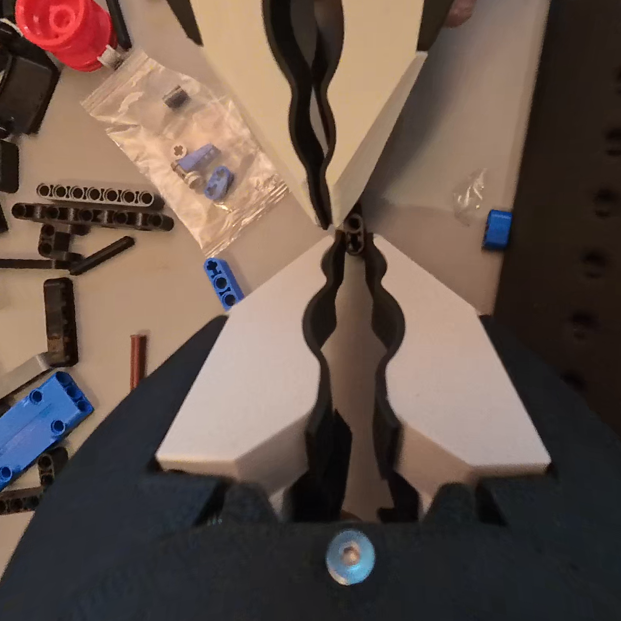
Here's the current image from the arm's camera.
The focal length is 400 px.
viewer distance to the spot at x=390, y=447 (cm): 7.3
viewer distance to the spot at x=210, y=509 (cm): 6.4
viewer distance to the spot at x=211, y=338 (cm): 9.2
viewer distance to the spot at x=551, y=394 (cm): 7.2
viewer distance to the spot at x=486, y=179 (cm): 15.1
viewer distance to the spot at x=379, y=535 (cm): 5.3
